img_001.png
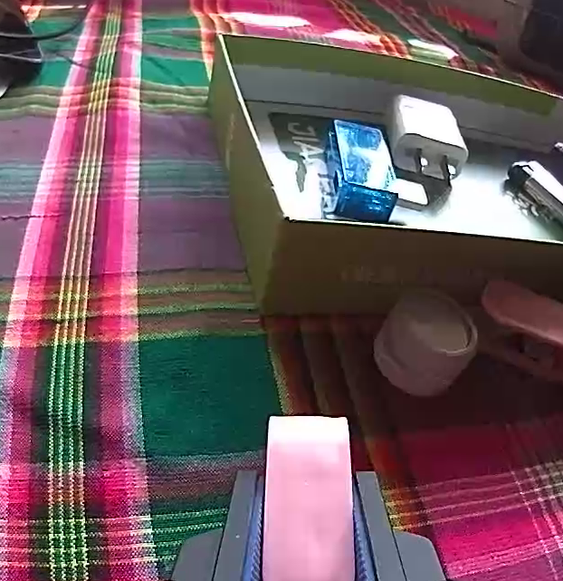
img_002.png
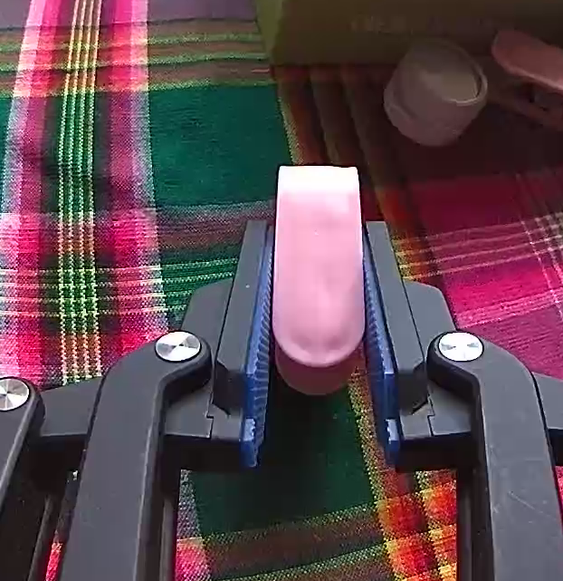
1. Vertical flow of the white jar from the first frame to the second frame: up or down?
up
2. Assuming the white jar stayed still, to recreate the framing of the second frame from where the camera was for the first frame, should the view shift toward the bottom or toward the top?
toward the bottom
